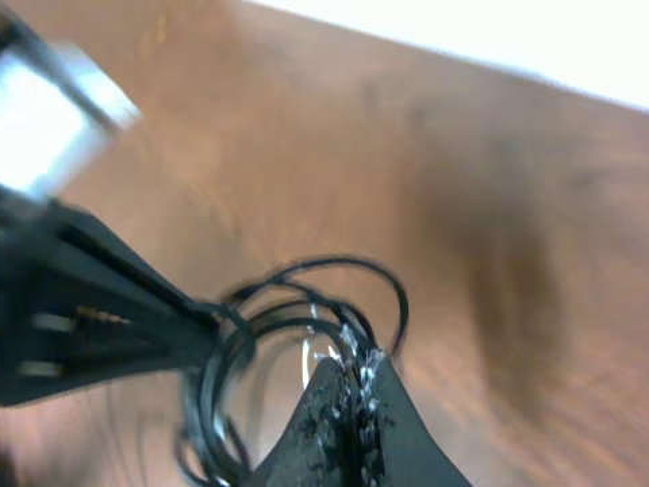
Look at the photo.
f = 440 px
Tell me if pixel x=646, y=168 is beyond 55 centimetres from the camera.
No.

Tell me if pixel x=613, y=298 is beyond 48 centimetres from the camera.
No.

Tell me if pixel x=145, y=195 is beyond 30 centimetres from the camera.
Yes.

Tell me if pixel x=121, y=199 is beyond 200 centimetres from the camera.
No.

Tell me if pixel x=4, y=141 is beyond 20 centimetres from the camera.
No.

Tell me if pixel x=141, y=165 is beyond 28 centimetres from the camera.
Yes.

